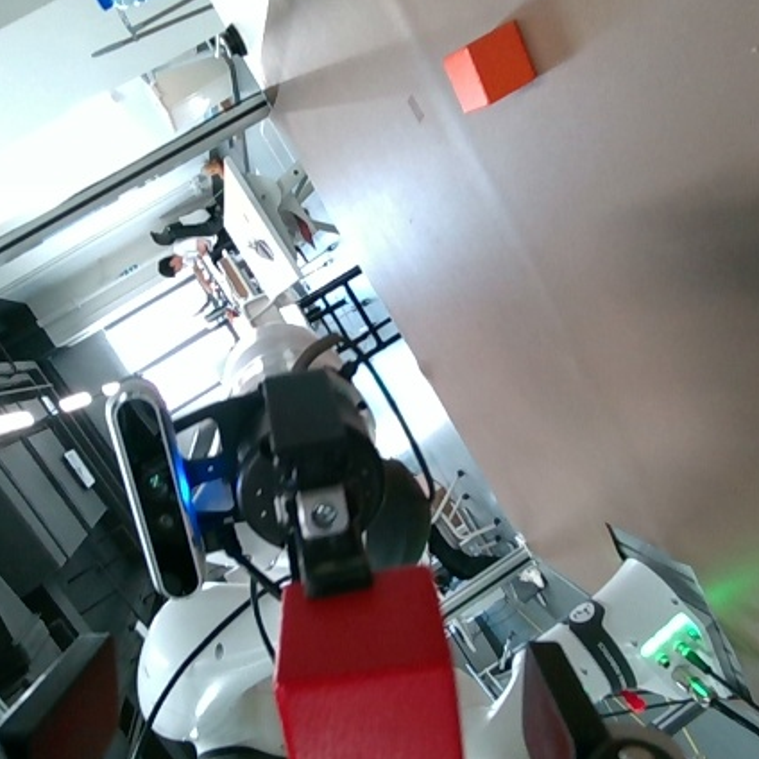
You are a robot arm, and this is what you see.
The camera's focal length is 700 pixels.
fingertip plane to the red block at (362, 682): 11.3cm
